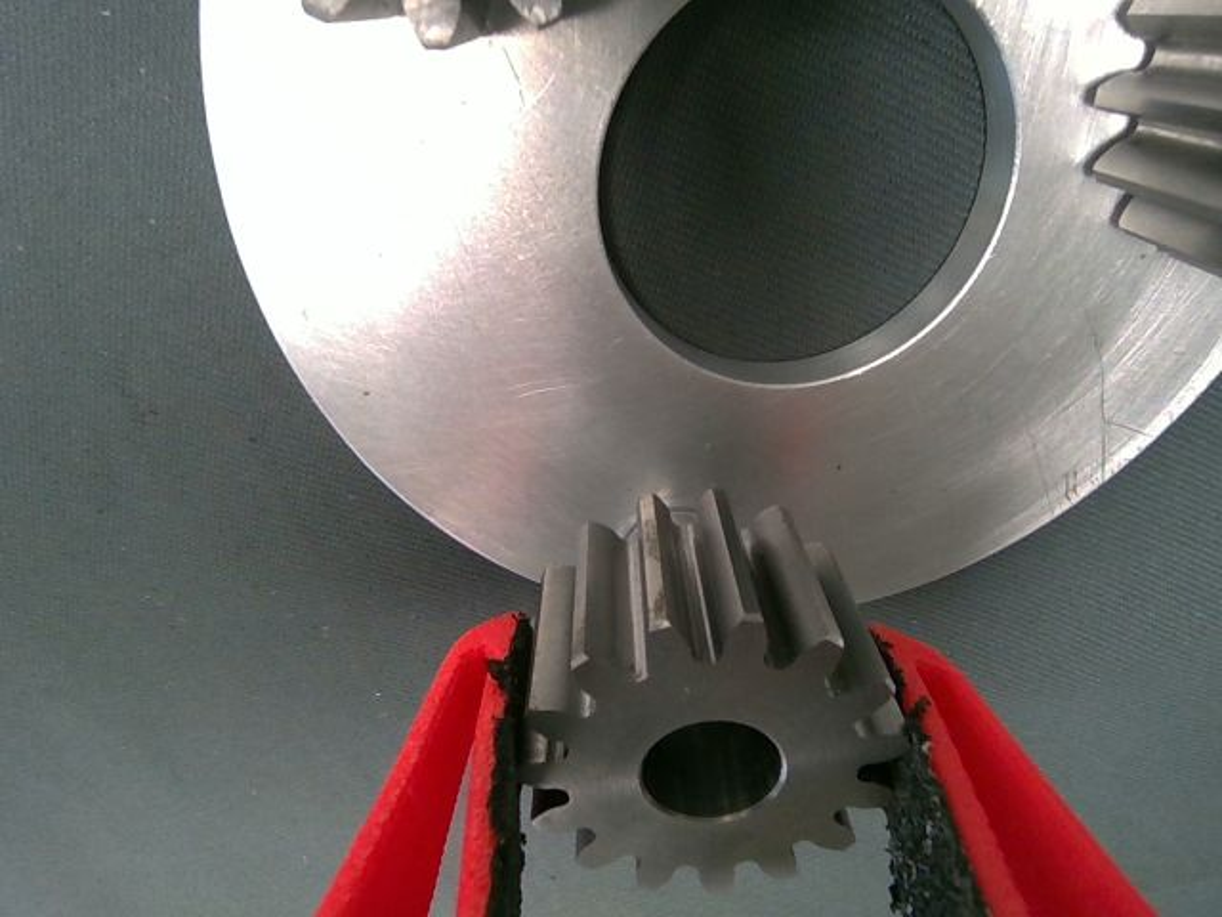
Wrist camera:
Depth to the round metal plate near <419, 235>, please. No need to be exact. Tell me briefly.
Close to 9 cm.
